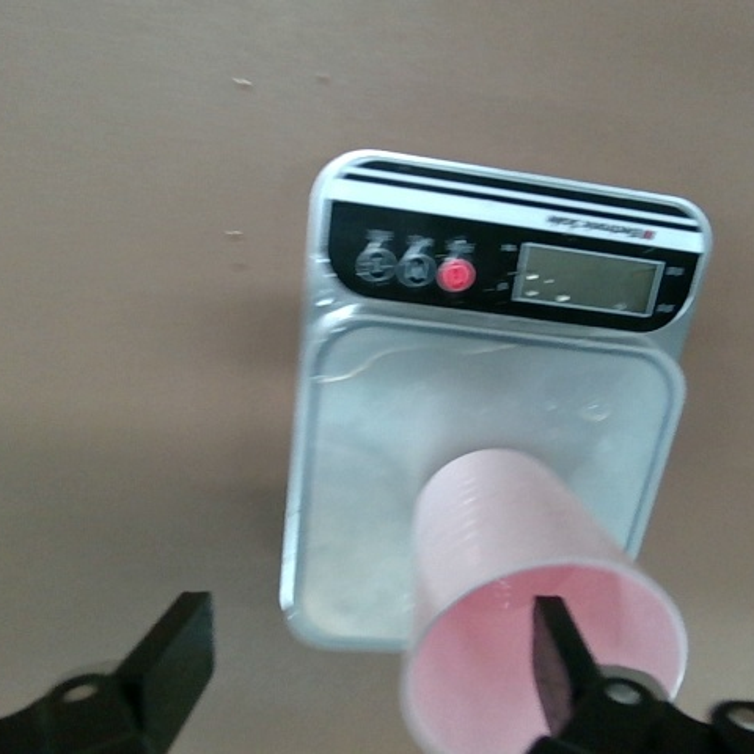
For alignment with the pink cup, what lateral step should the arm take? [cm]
3.7cm to the right.
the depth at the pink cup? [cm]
~17.9cm.
